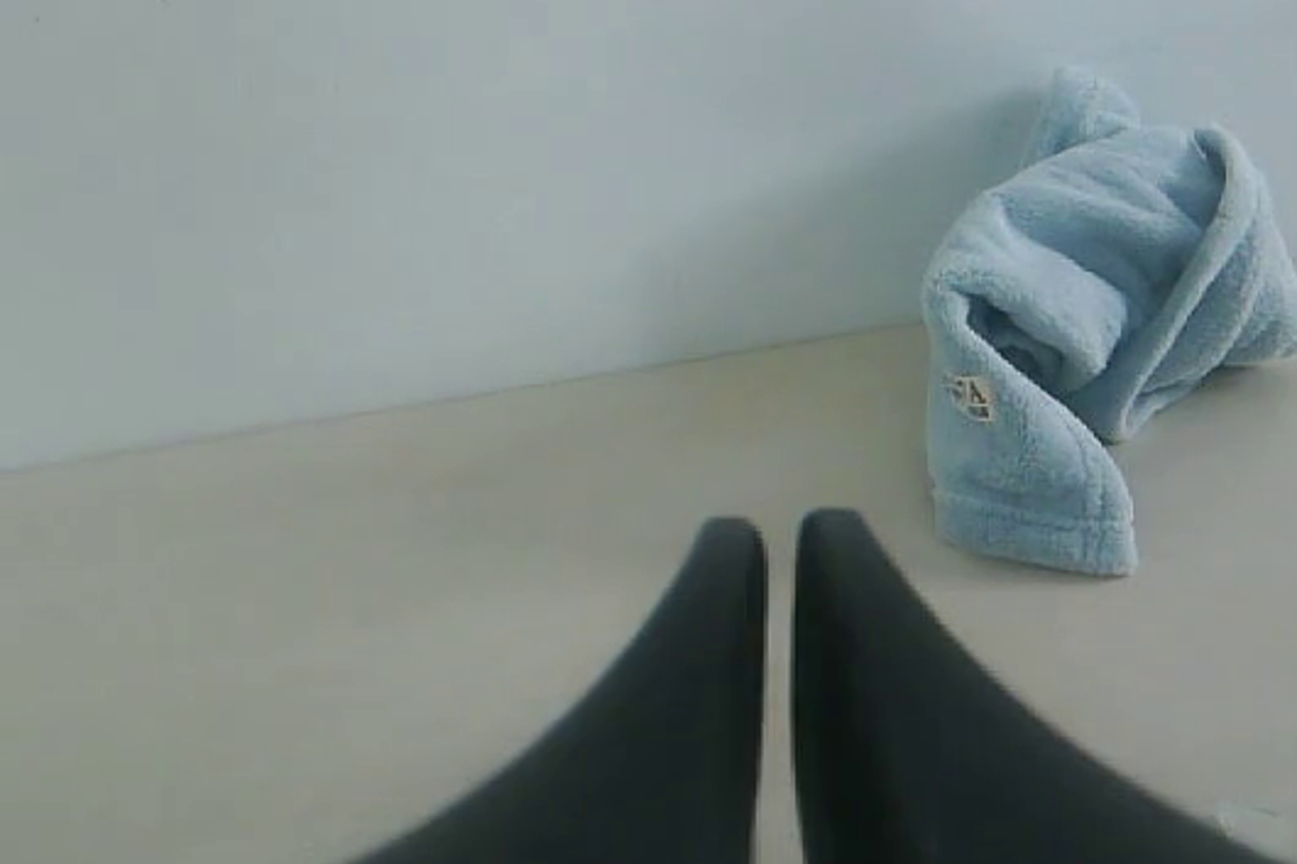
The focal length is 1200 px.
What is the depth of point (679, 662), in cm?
8.6
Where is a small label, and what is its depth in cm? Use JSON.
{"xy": [972, 400], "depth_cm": 49.1}
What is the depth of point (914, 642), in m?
0.090
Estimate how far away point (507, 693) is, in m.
0.450
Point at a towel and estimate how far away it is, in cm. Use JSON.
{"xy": [1100, 343], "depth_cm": 51.4}
